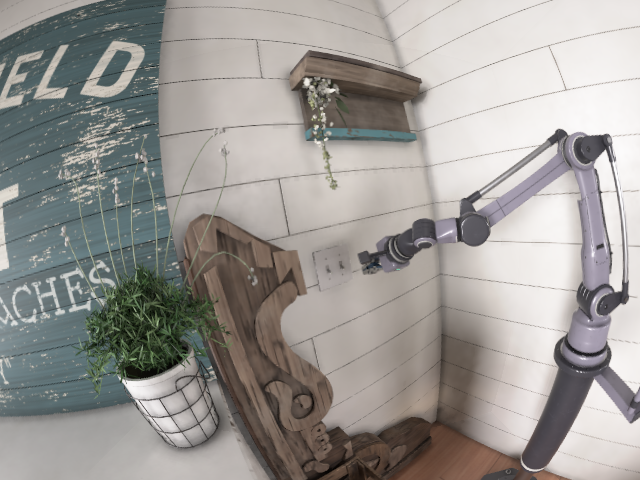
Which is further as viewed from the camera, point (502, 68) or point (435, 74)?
point (435, 74)

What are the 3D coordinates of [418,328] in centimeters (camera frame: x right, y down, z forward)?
(40.5, 36.4, 94.7)

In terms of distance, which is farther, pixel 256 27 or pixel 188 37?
pixel 256 27

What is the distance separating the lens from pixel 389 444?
80.6cm

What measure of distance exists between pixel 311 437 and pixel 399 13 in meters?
1.65

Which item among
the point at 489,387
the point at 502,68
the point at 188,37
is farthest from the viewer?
the point at 489,387

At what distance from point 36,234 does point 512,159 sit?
4.266 feet

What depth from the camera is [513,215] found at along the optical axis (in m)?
0.67

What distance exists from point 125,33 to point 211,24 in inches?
10.20

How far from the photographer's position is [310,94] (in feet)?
1.96

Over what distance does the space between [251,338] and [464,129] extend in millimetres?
944

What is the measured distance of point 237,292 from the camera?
518mm

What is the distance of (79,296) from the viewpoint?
351 mm

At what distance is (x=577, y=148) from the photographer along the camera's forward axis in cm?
26.5

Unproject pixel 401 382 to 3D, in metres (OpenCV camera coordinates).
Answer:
(0.345, 0.604, 0.920)

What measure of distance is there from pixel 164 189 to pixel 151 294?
0.845ft

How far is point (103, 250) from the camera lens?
38.6 cm

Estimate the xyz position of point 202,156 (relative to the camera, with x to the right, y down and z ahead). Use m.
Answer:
(-0.283, -0.201, 0.544)

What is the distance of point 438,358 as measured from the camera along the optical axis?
105.0 cm

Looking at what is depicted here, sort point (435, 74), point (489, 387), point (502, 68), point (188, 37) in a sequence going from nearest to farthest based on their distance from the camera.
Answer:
1. point (188, 37)
2. point (502, 68)
3. point (435, 74)
4. point (489, 387)

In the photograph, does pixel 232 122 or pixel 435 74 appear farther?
pixel 435 74

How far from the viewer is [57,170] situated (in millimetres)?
321

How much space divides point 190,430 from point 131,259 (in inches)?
13.56
